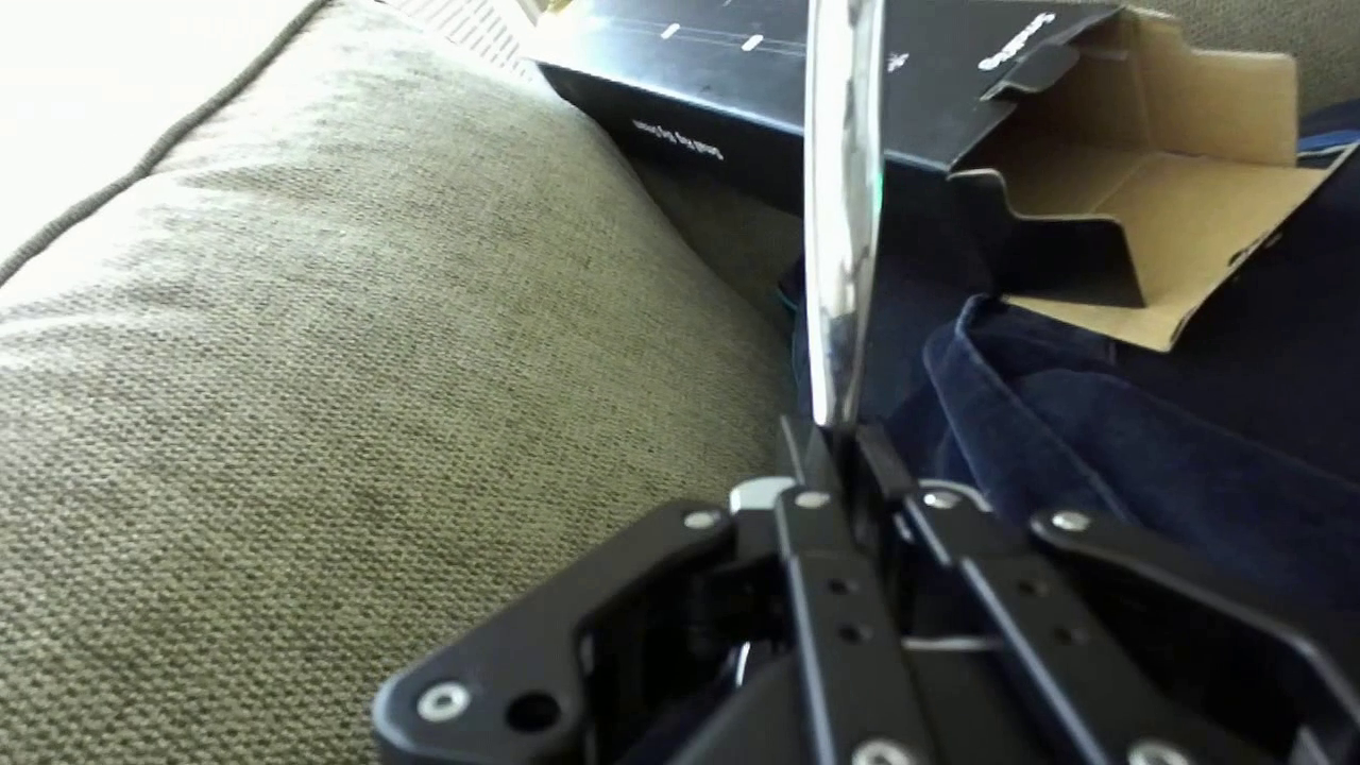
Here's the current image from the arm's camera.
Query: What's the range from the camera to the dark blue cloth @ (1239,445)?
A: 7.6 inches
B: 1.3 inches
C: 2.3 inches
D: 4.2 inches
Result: A: 7.6 inches
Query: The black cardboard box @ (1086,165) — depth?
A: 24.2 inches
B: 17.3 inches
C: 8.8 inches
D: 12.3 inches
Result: D: 12.3 inches
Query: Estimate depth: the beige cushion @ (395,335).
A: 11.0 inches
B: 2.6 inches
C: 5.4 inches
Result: A: 11.0 inches
